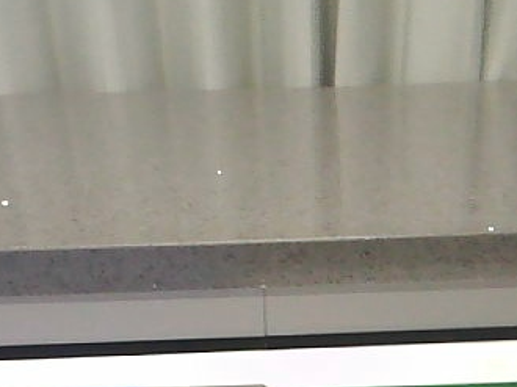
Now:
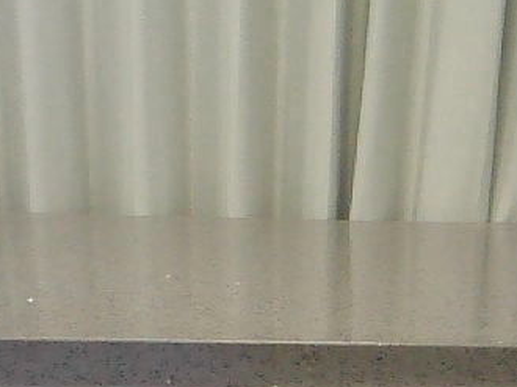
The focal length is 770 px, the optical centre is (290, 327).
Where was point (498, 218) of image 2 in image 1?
[491, 75]
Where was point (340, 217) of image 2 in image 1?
[325, 83]
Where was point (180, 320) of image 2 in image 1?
[162, 219]
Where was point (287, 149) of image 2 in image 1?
[265, 11]
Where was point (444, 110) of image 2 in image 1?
out of view
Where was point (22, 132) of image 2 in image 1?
out of view
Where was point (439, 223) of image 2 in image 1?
[429, 86]
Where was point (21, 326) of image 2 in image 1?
out of view
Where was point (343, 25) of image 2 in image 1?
out of view
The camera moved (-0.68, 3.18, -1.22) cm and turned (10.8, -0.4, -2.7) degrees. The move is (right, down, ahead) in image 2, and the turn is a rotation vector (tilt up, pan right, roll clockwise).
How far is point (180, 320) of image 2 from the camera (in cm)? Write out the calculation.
Same point in image 1: (162, 219)
Lens distortion: small
With the camera's turn undone = (162, 219) rotated by (-10.8, 0.4, 2.7) degrees = (170, 359)
Shift in y = 359 - 320 = 39 px
Pixels from centre = 359 - 327 = 32 px
Depth = (focal length × move down - pixels from centre × move ahead) / shift = (770 × 3.18 - 32 × (-1.22)) / 39 = (2448.6 - (-39.04)) / 39 = 2487.64 / 39 = 63.8 cm
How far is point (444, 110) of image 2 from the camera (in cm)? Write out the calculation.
Same point in image 1: out of view, so can't triangulate
Depth by eye ≈ 98.3 cm
